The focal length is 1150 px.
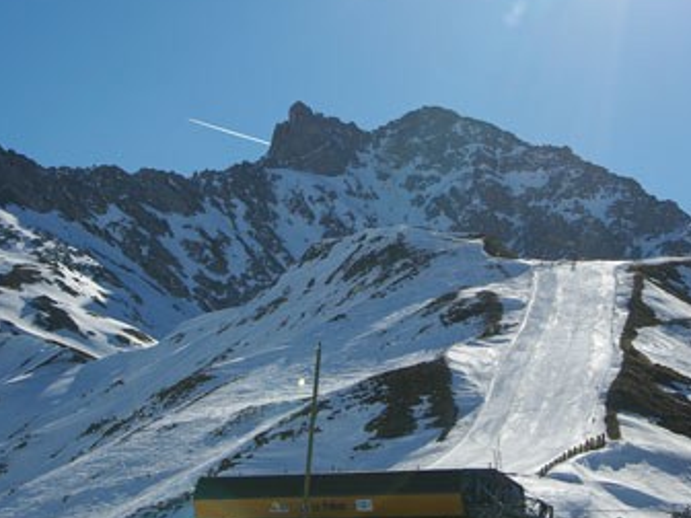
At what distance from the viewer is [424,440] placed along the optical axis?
73.1m

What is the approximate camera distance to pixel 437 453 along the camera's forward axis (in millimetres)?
68627

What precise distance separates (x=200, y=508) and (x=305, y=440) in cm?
2931

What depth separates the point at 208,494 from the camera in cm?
4738

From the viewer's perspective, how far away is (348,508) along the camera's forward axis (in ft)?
144

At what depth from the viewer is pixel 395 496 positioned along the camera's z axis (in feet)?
140

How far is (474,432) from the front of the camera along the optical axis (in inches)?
2949

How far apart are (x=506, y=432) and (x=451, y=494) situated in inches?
1351

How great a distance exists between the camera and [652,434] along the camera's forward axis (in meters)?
73.7

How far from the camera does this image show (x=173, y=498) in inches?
2836

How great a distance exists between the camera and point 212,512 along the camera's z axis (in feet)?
156

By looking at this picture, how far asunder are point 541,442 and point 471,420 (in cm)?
682

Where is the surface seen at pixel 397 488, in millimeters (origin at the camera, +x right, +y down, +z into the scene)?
(1947, 8461, 42556)

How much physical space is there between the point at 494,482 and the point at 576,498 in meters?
15.6

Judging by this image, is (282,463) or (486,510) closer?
(486,510)

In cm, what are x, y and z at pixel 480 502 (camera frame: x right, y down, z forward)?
(495, 894, 4222)

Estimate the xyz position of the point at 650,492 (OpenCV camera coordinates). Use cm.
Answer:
(1633, 1250, 6126)

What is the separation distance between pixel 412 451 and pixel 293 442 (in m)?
10.2

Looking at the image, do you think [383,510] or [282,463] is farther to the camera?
[282,463]

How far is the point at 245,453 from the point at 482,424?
16.0 metres
